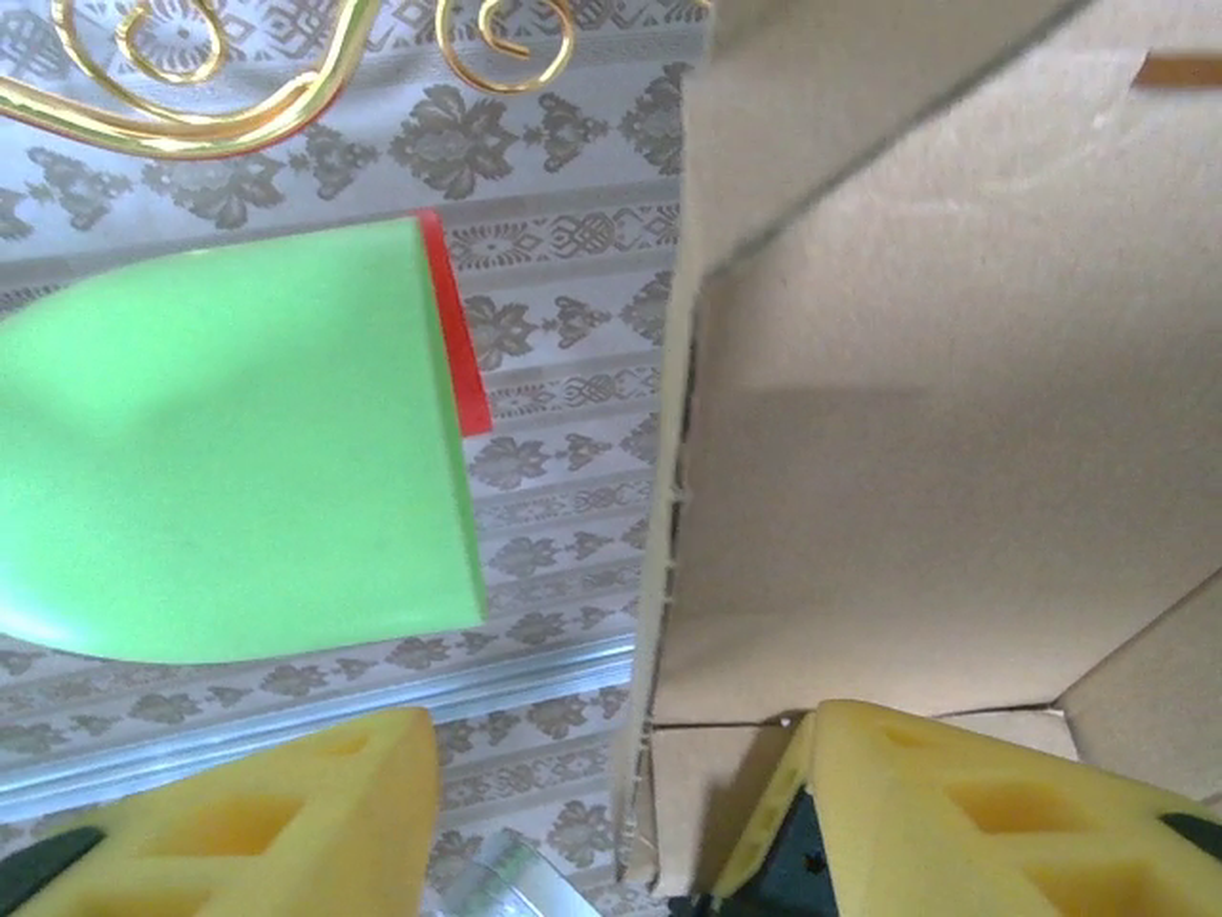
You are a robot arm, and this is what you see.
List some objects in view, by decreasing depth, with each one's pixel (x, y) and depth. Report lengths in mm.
gold metal rack: [153, 130]; 190 mm
green plastic object: [241, 451]; 113 mm

